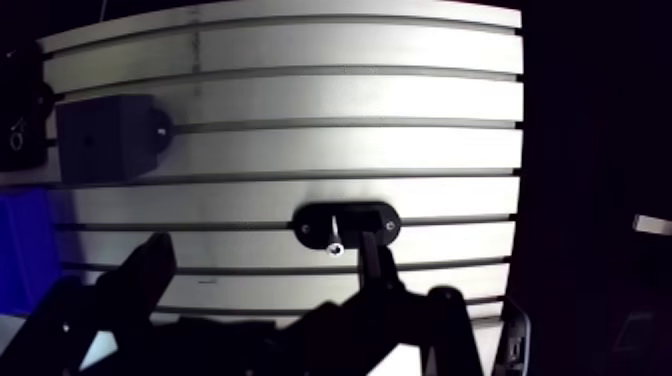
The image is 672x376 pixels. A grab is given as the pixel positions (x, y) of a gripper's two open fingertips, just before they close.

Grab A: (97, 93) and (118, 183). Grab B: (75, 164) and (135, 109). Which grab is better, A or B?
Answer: A

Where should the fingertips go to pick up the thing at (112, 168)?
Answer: [[112, 88], [119, 184]]

